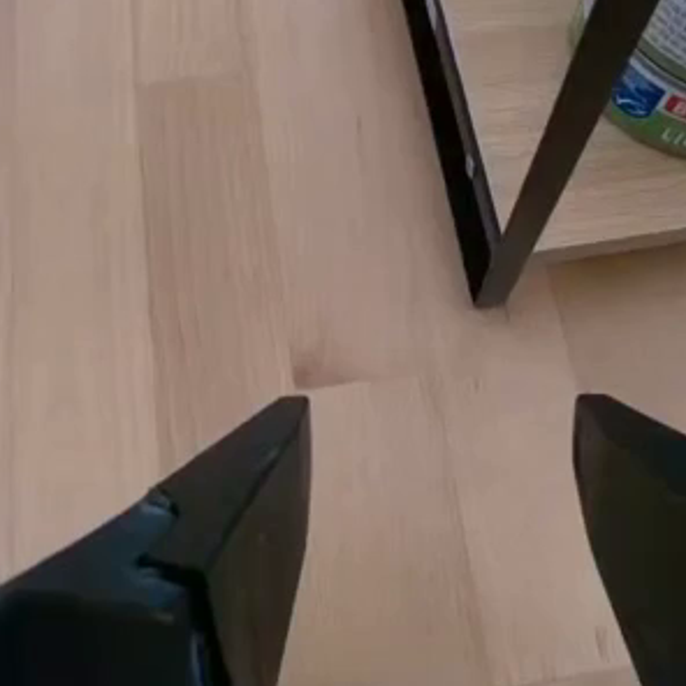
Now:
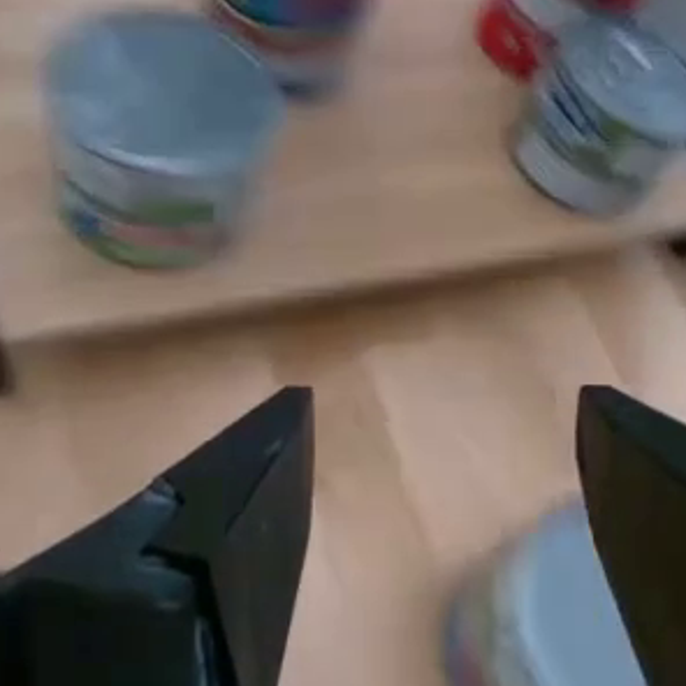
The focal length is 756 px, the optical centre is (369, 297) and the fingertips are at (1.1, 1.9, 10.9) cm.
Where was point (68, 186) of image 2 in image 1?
[634, 46]
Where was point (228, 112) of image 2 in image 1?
out of view
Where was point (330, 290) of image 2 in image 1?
out of view
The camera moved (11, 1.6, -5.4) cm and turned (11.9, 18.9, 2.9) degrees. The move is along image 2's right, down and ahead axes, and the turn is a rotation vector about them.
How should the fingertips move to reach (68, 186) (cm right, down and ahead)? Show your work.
Match in image 1: (634, 46)
Lens distortion: small
Without the rotation = (634, 46) rotated by (-11.9, -18.9, -2.9) degrees = (360, 215)
Parallax in x = 360 - 68 = 292 px
Pixels from centre = 360 - 369 = -9 px
Depth = (focal length × move right - pixels from centre × move ahead) / parallax = (756 × 11 - (-9) × (-5.4)) / 292 = (8316 - 48.6) / 292 = 8267.4 / 292 = 28.3 cm
Right of the camera = (x - centre x) × depth / focal length = (68 - 369) × 28.3 / 756 = -11.3 cm
Down from the camera = (y - centre y) × depth / focal length = (186 - 297) × 28.3 / 756 = -4.2 cm
From the fingertips = (right, down, depth) - fingertips = (-11.3, -4.2, 28.3) - (1.1, 1.9, 10.9) = (-12.4, -6.1, 17.4) cm
Between the fingers? no
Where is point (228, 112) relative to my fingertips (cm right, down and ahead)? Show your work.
Match in image 1: out of view, so can't triangulate
Depth ≈ 28.7 cm
Right of the camera = (x - centre x) × depth / focal length = (228 - 369) × 28.7 / 756 = -5.4 cm
Down from the camera = (y - centre y) × depth / focal length = (112 - 297) × 28.7 / 756 = -7.0 cm
From the fingertips = (right, down, depth) - fingertips = (-5.4, -7.0, 28.7) - (1.1, 1.9, 10.9) = (-6.5, -8.9, 17.8) cm
Between the fingers? no
